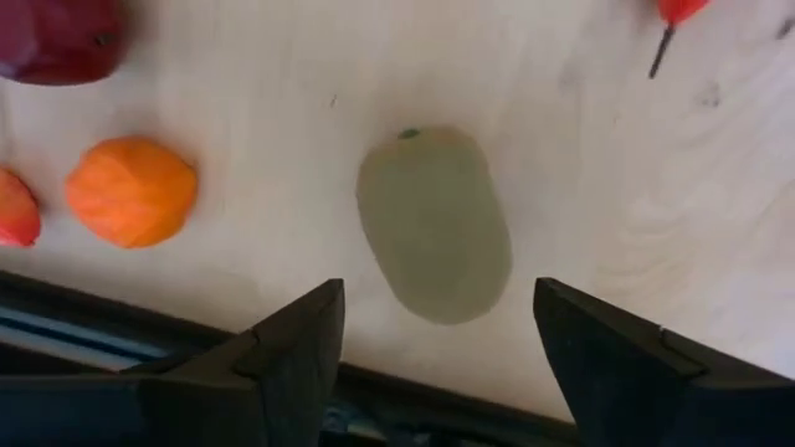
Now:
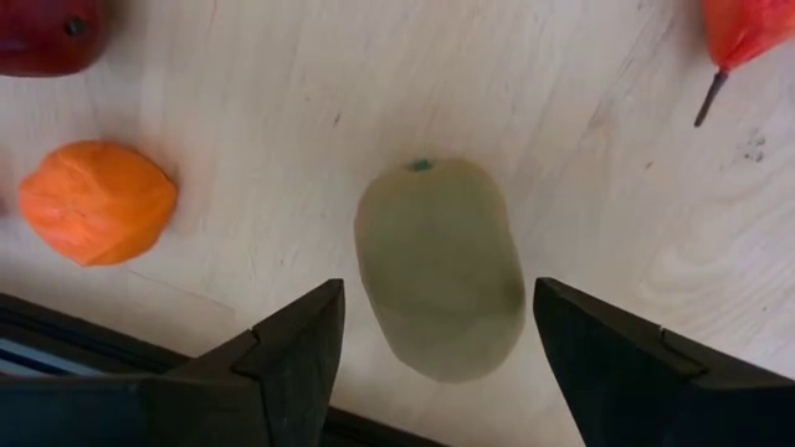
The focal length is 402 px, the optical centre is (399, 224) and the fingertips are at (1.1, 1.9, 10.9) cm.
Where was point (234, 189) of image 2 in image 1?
[247, 170]
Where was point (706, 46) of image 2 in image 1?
[656, 4]
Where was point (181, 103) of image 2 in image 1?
[195, 96]
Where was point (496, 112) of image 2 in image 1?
[475, 78]
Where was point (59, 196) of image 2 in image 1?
[98, 189]
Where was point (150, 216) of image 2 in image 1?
[176, 200]
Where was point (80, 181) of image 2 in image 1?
[114, 174]
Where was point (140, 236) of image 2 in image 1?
[170, 219]
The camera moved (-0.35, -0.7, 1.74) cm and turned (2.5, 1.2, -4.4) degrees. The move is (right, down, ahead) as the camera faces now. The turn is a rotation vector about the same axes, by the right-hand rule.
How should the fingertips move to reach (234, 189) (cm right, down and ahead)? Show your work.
Same point in image 1: (247, 170)
Lens distortion: small
Without the rotation = (247, 170) rotated by (-2.5, -1.2, 4.4) degrees = (242, 176)
Disparity in y = 176 - 189 = -13 px
Pixels from centre = 176 - 224 = -48 px
Depth = (focal length * move down - pixels from centre * move ahead) / disparity = (402 * (-0.7) - (-48) * 1.74) / (-13) = (-281.4 - (-83.52)) / (-13) = -197.88 / (-13) = 15.2 cm
Right of the camera = (x - centre x) * depth / focal length = (234 - 399) * 15.2 / 402 = -6.2 cm
Down from the camera = (y - centre y) * depth / focal length = (189 - 224) * 15.2 / 402 = -1.3 cm
Offset = (right, down, depth) - fingertips = (-6.2, -1.3, 15.2) - (1.1, 1.9, 10.9) = (-7.3, -3.2, 4.3) cm
Between the fingers? no
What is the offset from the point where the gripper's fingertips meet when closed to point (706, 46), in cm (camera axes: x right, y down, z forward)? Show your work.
Same point in image 1: (656, 4)
Lens distortion: small
Without the rotation = (656, 4) rotated by (-2.5, -1.2, 4.4) degrees = (654, 48)
Disparity in x = 654 - 706 = -52 px
Pixels from centre = 654 - 399 = 255 px
Depth = (focal length * move right - pixels from centre * move ahead) / disparity = (402 * (-0.35) - 255 * 1.74) / (-52) = (-140.7 - 443.7) / (-52) = -584.4 / (-52) = 11.2 cm
Right of the camera ~ 8.7 cm
Down from the camera ~ -5.0 cm
Offset = (right, down, depth) - fingertips = (8.7, -5.0, 11.2) - (1.1, 1.9, 10.9) = (7.6, -6.9, 0.3) cm
Between the fingers? no
